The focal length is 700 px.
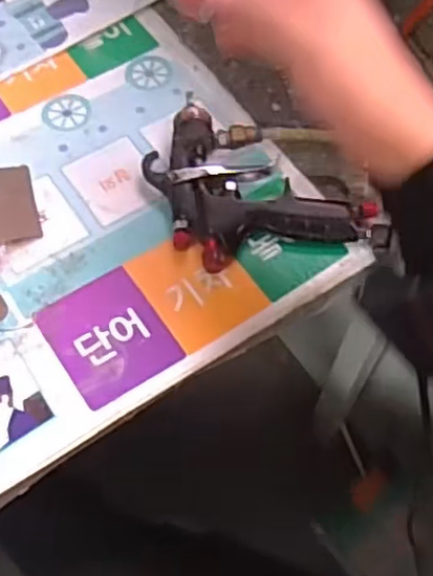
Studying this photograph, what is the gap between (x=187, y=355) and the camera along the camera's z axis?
18.31 inches

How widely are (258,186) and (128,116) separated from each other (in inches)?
4.91

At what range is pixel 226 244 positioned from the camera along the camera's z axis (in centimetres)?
49.2

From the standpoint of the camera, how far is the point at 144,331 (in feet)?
1.540

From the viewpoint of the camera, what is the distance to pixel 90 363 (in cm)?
45.6

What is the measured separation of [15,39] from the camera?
60.5 centimetres

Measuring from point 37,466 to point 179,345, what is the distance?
0.380 feet

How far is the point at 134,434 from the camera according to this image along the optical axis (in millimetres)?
996

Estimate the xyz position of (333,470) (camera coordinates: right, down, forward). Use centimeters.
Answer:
(19.1, 29.6, 113.4)

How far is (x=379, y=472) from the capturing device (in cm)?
108.4

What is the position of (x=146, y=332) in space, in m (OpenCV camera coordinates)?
(-0.047, 0.030, 0.470)

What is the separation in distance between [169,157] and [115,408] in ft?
0.640

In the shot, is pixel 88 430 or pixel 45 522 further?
pixel 45 522

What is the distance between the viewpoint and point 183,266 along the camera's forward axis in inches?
19.58

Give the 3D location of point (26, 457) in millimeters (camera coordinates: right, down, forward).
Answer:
(-115, 103, 431)

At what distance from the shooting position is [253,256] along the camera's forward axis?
50.2 centimetres

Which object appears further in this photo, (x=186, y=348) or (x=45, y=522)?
(x=45, y=522)

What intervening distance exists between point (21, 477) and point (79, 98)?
306 millimetres

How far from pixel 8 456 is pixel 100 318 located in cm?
10.4

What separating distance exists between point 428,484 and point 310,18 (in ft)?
2.794
